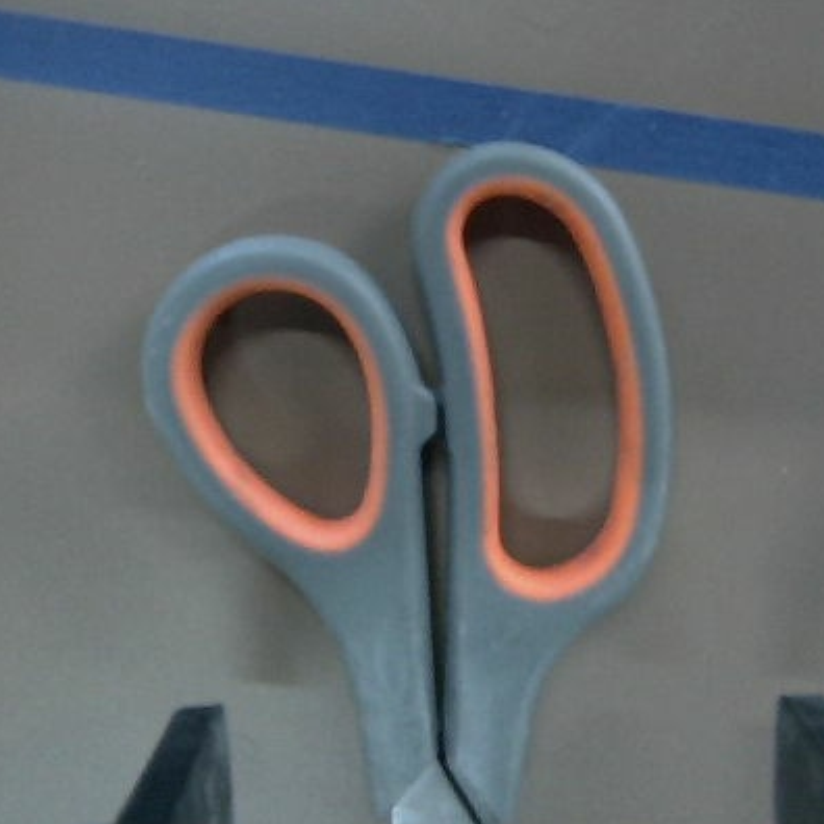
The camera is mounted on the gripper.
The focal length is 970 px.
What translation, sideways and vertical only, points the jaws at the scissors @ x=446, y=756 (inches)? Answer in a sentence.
Move the gripper 0.3 inches left and 0.1 inches down.
